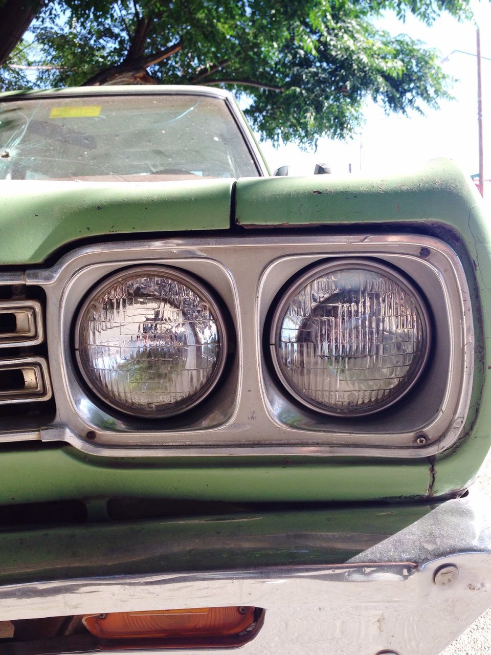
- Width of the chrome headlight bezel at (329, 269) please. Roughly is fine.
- Approx. 14 centimetres.
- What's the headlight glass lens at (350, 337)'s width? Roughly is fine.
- Approx. 14 centimetres.
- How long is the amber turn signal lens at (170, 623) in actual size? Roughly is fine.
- Approx. 15 centimetres.
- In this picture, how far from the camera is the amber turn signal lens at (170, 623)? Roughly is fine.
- Approx. 70 centimetres.
